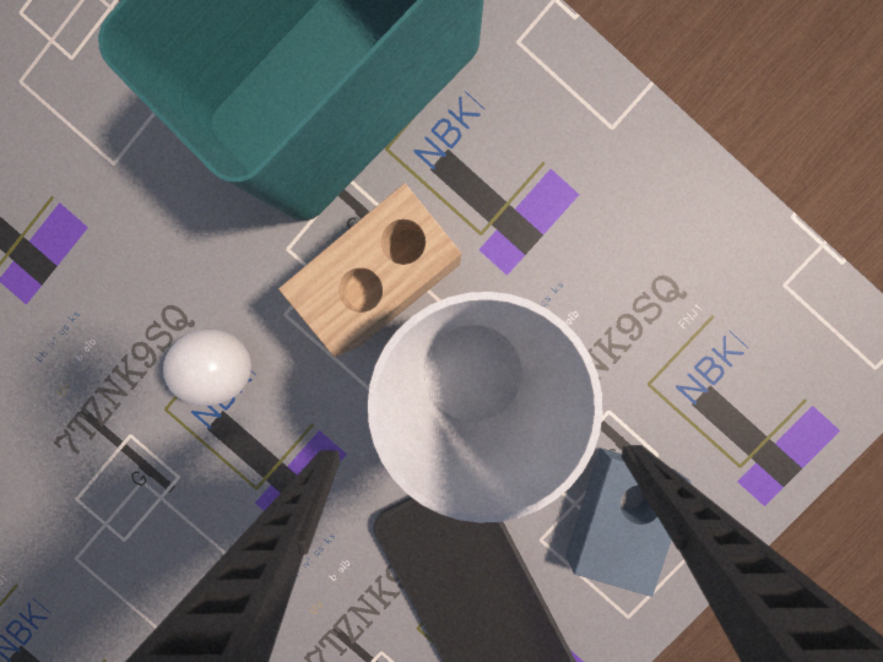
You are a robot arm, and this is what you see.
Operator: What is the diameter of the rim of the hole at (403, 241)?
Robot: 21 millimetres
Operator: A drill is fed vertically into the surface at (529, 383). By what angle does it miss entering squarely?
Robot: 81 deg
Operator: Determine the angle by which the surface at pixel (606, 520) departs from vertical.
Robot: 90 deg
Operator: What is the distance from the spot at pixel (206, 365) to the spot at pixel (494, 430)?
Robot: 157 millimetres
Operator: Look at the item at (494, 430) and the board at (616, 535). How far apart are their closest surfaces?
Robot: 55 millimetres
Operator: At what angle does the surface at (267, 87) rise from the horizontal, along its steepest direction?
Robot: 0 deg
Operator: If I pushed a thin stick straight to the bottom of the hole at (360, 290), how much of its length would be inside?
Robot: 15 millimetres
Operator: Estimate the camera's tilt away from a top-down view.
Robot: 4 deg
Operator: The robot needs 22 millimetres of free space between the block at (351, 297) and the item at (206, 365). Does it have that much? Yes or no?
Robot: Yes
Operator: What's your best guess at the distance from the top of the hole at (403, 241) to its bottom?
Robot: 27 millimetres
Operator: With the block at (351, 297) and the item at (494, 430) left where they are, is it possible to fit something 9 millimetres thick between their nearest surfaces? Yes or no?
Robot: Yes
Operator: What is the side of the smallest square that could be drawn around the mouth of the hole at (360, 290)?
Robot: 21 millimetres
